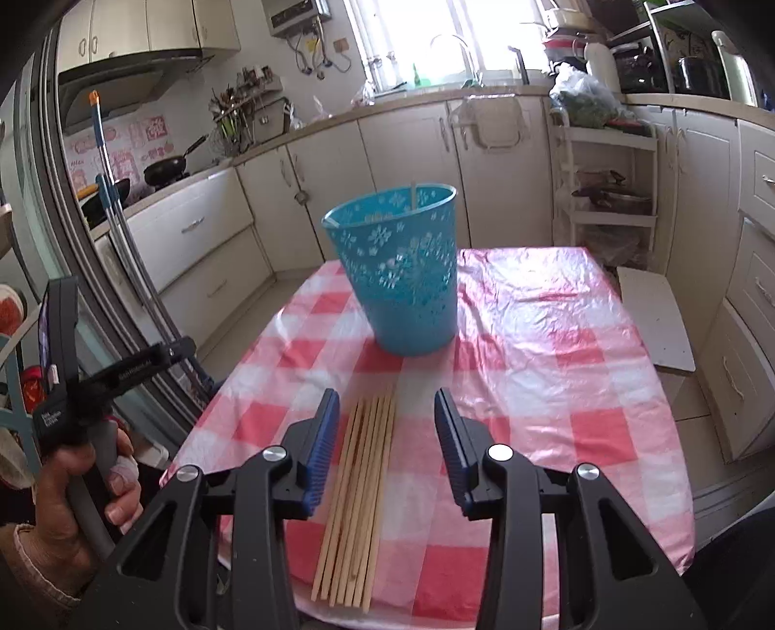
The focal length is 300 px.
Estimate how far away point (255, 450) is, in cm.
25.8
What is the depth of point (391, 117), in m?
0.97
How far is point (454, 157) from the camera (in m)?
1.02
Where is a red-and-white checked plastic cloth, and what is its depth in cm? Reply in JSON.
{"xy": [601, 427], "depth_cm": 19.2}
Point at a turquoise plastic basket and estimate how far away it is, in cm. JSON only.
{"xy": [402, 276], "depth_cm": 26.2}
